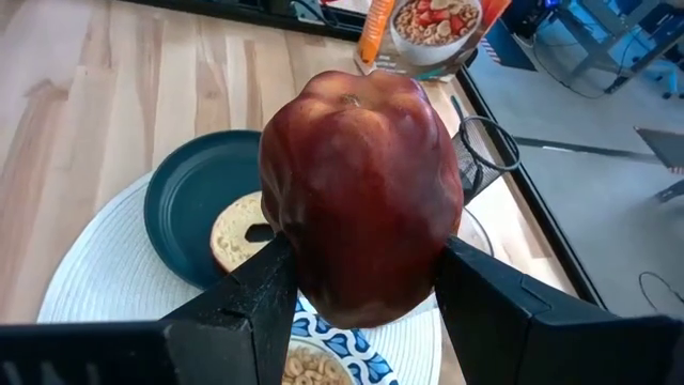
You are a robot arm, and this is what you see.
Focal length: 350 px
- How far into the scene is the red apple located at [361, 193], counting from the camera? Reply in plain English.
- 8.0 cm from the camera.
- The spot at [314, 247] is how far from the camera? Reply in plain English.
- Close to 8.7 cm.
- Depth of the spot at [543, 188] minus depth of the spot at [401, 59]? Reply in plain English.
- Looks like 142.0 cm.
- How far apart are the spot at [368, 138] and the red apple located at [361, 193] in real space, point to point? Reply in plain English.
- About 1.2 cm, straight-line.
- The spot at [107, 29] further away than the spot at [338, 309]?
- Yes
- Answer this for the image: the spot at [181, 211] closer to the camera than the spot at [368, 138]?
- No
